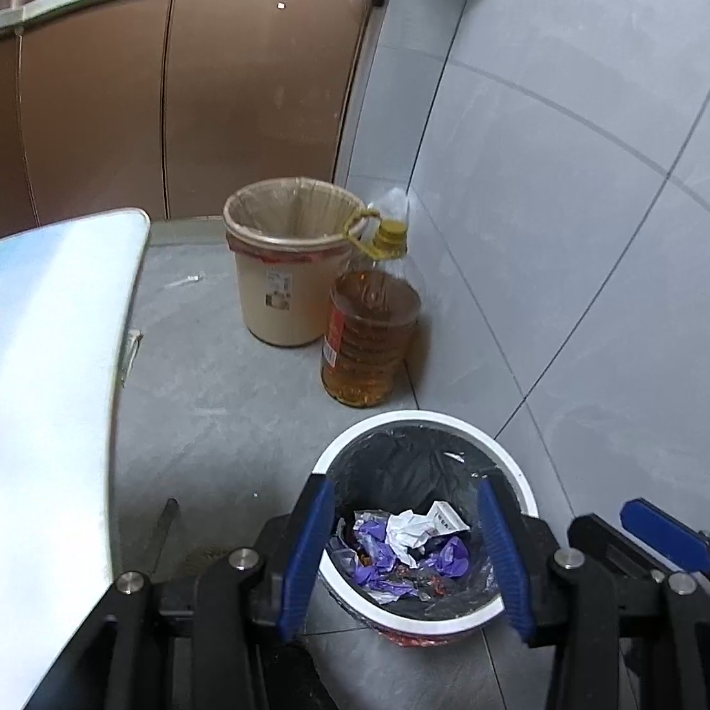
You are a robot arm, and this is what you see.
Prompt: Give the depth of the white bin relative to the camera. Answer in cm. Tell me briefly.
Response: The white bin sits about 43.3 centimeters away.

Prompt: Estimate the amber oil jug's real width, not how big it looks in the image. Answer in cm. Tell me briefly.
Response: It measures about 14.0 centimeters.

Prompt: The amber oil jug is how far from the camera? Answer in cm. Tell me briefly.
Response: The amber oil jug sits about 63.3 centimeters away.

Prompt: Determine the distance from the amber oil jug at pixel (371,338) to the white bin at pixel (516,471). Answer in cm. Tell me briefly.
Response: ~31.9 centimeters

